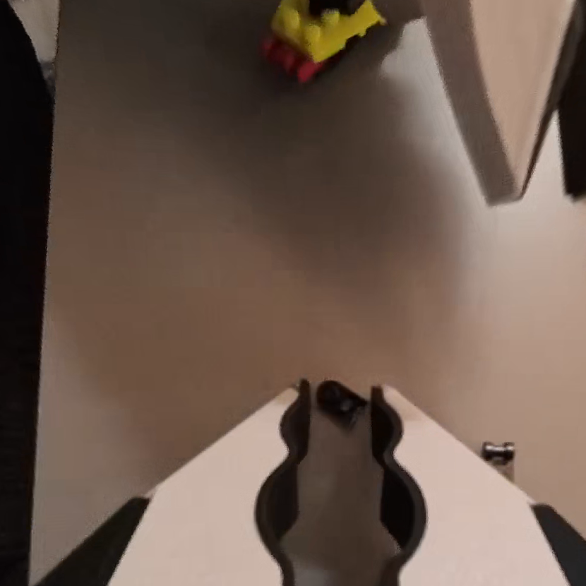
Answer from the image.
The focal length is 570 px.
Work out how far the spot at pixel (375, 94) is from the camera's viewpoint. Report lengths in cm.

Roughly 19.4 cm

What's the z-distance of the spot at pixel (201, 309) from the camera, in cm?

Roughly 17.3 cm

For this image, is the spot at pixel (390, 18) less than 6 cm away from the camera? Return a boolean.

False

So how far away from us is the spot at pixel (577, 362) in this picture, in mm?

Roughly 155 mm

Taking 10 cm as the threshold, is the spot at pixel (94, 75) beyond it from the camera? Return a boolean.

True

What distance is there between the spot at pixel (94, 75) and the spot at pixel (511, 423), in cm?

Roughly 16.5 cm

